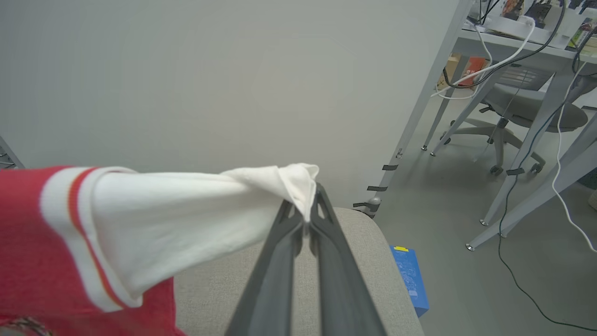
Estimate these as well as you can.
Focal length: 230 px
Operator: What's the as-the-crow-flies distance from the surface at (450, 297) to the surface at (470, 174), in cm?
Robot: 90.1cm.
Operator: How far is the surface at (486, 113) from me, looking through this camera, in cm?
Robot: 178.7cm.
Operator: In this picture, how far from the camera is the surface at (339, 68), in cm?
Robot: 51.3cm.
